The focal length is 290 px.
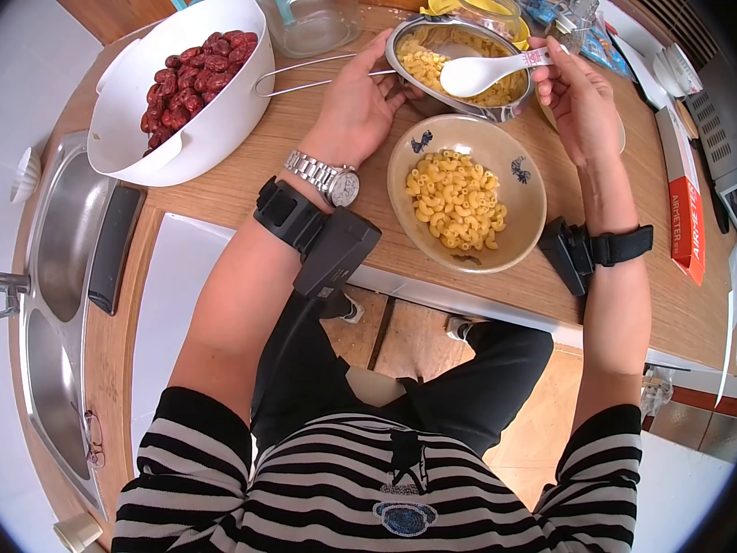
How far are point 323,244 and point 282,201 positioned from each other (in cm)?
4.4

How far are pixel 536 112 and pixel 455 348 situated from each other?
2.795ft

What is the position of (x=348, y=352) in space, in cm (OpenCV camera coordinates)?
(-7.0, 26.7, 97.7)

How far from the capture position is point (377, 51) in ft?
0.573

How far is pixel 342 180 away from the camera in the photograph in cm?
20.4

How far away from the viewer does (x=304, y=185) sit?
0.196 meters

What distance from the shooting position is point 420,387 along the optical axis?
0.495 meters

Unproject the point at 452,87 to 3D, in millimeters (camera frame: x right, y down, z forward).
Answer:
(88, -187, 230)

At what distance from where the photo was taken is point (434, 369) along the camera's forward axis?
95.8cm

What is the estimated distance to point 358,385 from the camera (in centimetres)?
53.1

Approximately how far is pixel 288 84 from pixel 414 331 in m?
0.860

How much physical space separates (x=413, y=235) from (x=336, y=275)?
0.198 feet

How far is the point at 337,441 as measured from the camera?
22.4 cm

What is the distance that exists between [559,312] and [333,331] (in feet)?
2.724

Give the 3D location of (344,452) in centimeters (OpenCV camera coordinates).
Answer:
(-1.8, 15.2, 21.2)

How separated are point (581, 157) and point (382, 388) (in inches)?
20.27

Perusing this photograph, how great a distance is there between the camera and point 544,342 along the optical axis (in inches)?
19.51

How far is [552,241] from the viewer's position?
0.671 feet
